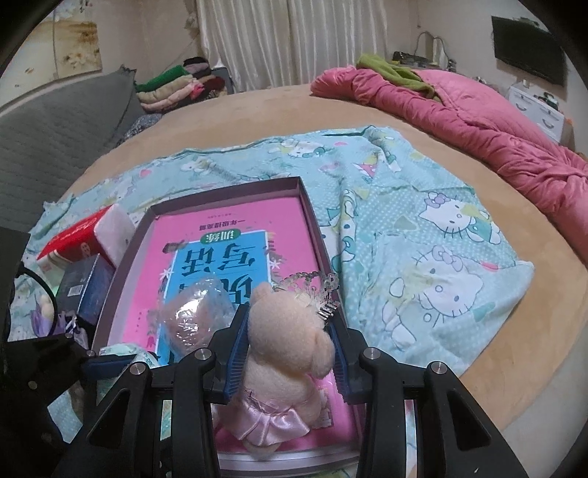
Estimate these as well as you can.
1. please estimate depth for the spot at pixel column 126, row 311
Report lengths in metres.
Approx. 0.199 meters
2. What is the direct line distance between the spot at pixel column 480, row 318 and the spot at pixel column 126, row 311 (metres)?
Approx. 0.350 meters
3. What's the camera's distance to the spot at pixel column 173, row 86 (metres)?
Approx. 1.282 meters
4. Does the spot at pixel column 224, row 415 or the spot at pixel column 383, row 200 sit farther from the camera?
The spot at pixel column 383, row 200
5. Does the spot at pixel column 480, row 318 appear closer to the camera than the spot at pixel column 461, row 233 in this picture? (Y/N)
Y
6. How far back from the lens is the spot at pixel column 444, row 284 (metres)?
Approx. 0.183 meters
